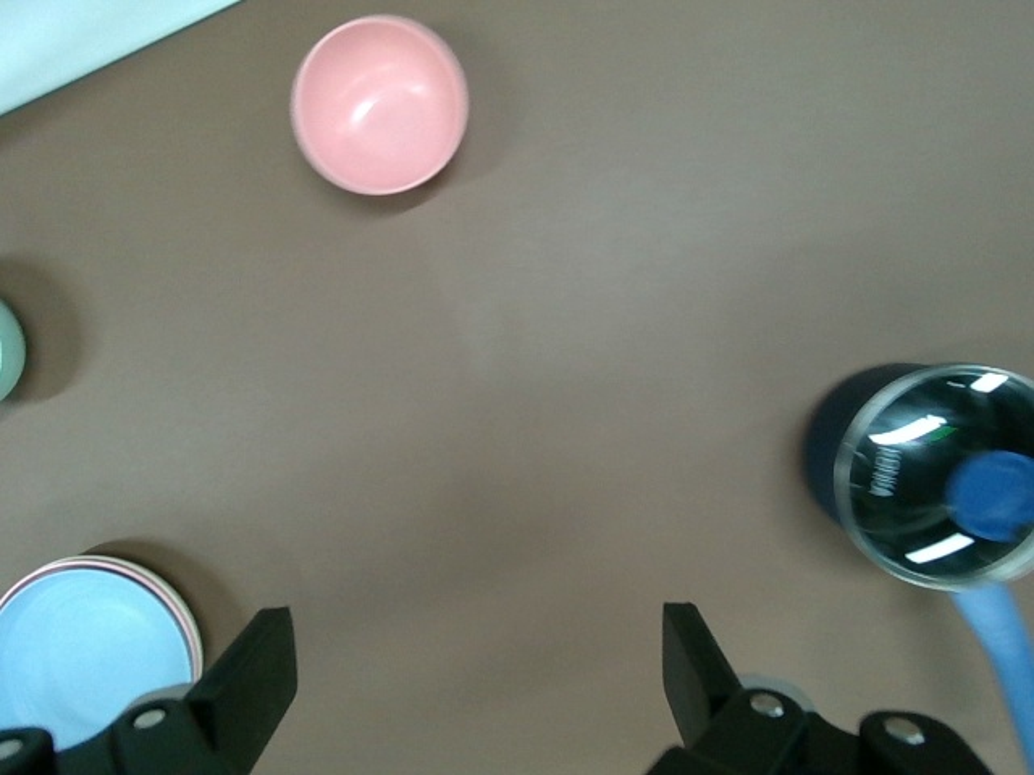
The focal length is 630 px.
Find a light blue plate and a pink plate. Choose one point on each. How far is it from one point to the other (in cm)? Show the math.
Light blue plate: at (91, 641), depth ≈ 57.3 cm
Pink plate: at (378, 97), depth ≈ 52.8 cm
Gap in the image plane ≈ 55.6 cm
Depth gap = 57.3 − 52.8 = 4.5 cm
Distance = √(gap in the image plane² + depth gap²) = √(55.6² + 4.5²) = 55.8 cm
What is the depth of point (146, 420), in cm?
58.4
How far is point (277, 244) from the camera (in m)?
0.56
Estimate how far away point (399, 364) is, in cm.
56.4
